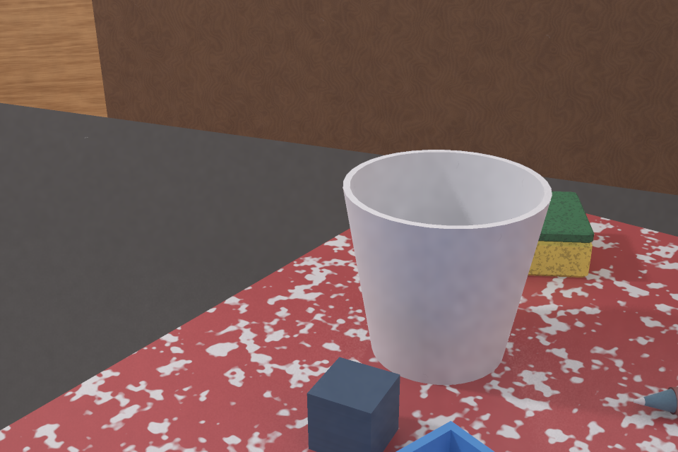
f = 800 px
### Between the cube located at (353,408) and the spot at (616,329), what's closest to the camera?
The cube located at (353,408), it seems.

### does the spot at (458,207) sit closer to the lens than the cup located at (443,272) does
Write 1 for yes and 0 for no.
0

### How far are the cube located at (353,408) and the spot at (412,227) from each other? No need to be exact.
They're about 0.07 metres apart.

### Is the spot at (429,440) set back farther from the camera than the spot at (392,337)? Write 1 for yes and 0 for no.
0

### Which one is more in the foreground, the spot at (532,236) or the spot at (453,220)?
I'd say the spot at (532,236).

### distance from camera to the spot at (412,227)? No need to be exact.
Approximately 0.30 metres.

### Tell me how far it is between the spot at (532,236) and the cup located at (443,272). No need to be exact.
roughly 0.04 metres

